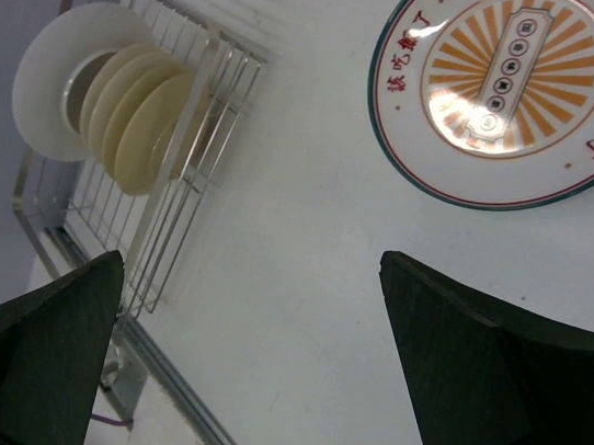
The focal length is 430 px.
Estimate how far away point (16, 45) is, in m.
0.646
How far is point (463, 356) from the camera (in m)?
0.090
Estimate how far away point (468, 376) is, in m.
0.088
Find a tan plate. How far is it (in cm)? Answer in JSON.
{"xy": [156, 76], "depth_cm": 43.2}
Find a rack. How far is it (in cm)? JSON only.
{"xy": [68, 202], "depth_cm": 79.4}
